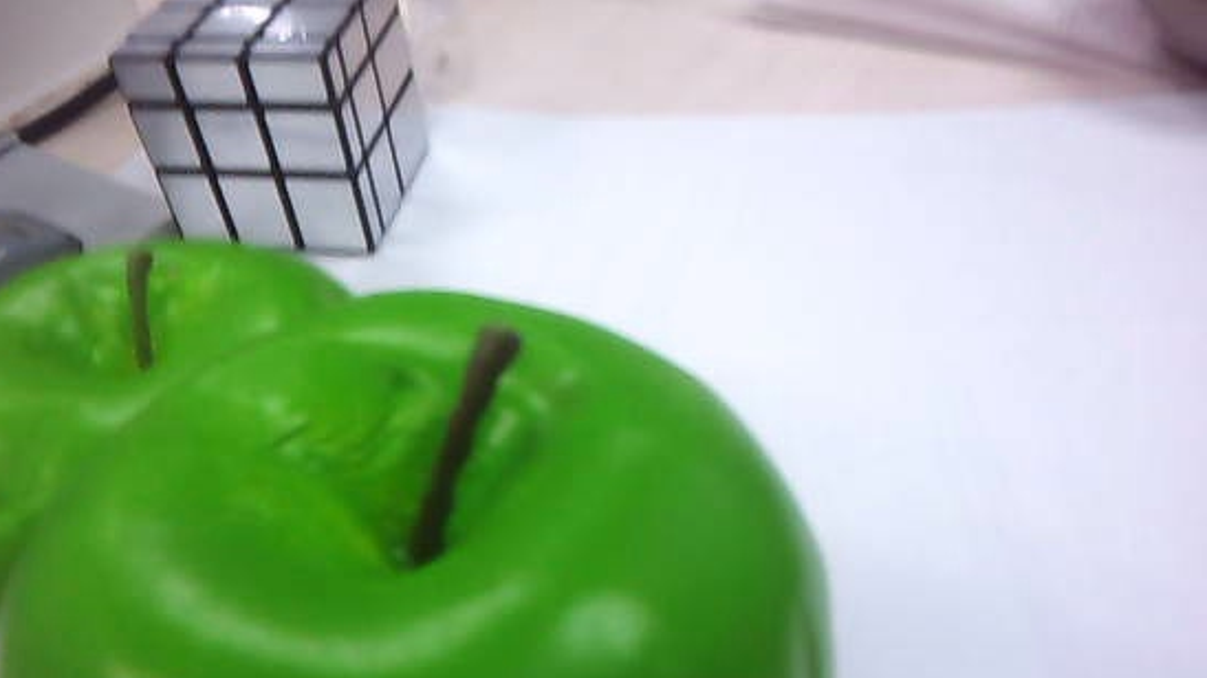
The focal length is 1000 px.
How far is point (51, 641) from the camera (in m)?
0.076
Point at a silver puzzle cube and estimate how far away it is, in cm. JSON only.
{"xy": [269, 89], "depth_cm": 24.5}
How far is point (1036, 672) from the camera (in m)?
0.169
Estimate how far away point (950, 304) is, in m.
0.236
